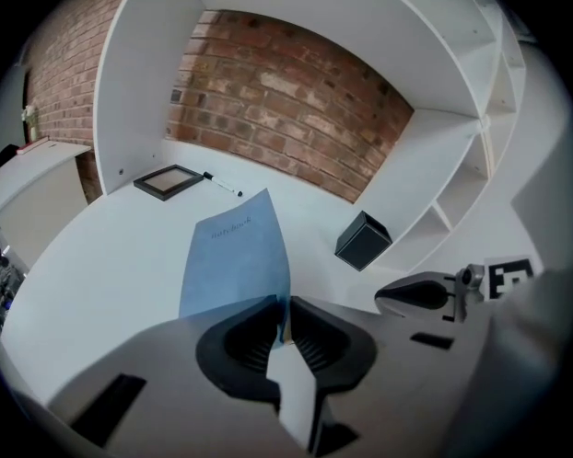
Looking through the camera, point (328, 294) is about 251 mm away.
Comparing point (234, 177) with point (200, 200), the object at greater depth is point (234, 177).
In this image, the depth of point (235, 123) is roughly 365 mm.
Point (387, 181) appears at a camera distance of 372 mm.
